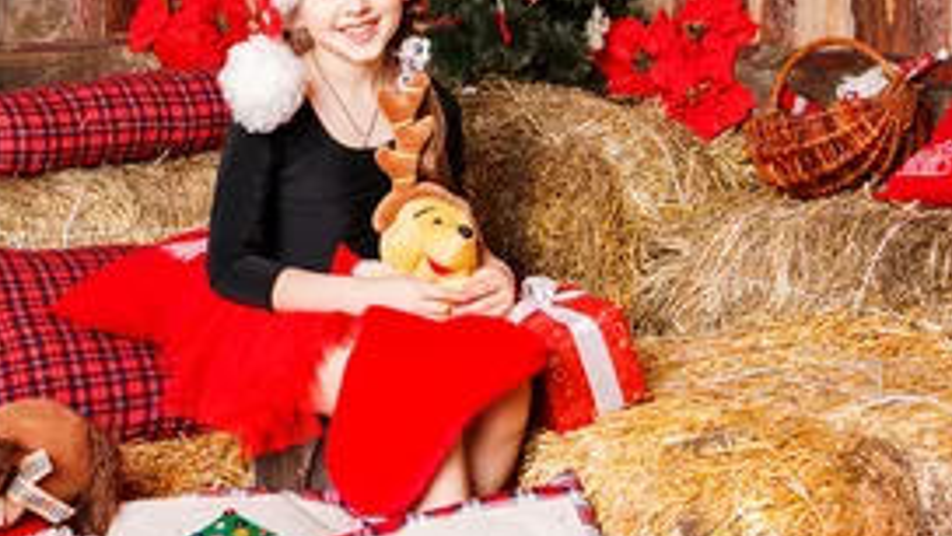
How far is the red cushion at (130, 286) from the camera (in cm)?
289.3
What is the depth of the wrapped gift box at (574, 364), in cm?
235.7
